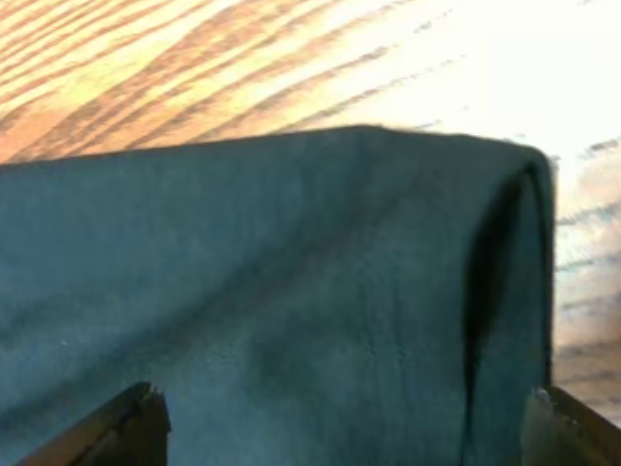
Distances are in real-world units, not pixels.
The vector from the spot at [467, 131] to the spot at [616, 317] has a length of 5cm.
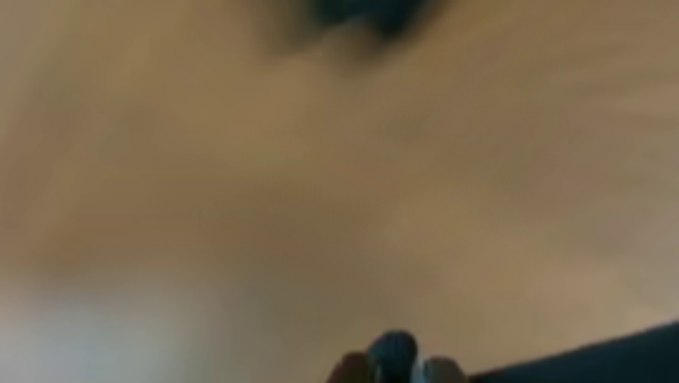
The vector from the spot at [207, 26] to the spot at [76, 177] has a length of 21cm.
